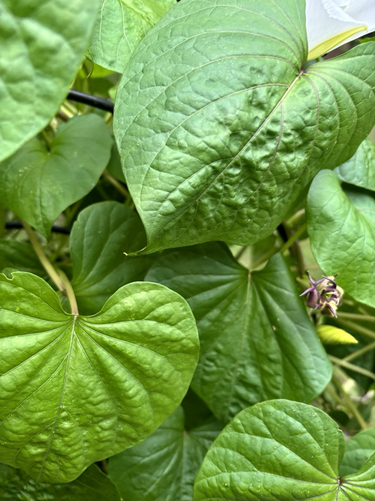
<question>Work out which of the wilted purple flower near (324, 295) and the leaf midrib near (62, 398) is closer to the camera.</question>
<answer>The leaf midrib</answer>
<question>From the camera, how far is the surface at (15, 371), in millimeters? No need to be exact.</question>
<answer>262 mm</answer>
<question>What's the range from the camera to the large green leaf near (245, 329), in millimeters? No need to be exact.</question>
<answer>342 mm</answer>
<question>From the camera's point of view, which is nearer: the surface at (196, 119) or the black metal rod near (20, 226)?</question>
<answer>The surface at (196, 119)</answer>
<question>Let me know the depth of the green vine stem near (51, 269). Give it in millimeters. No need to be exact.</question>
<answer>335 mm</answer>
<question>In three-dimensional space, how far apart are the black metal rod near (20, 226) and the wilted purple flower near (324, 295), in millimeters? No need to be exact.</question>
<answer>216 mm</answer>
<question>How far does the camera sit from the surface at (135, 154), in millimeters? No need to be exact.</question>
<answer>251 mm</answer>
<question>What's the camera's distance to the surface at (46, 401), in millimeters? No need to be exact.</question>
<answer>264 mm</answer>
